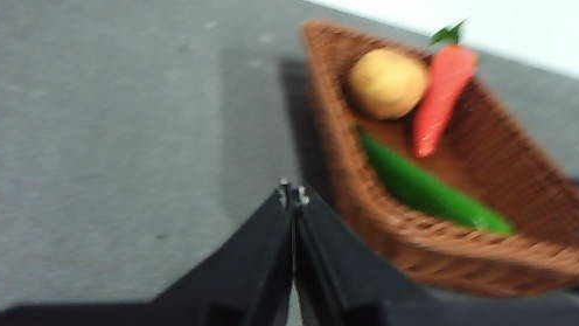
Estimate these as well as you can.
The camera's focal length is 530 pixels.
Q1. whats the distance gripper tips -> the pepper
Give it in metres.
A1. around 0.26 m

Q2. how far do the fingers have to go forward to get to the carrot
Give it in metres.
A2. around 0.34 m

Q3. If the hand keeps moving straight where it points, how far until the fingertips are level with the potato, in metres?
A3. around 0.32 m

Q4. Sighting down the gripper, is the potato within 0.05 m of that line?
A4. nope

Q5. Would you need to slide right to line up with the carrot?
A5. yep

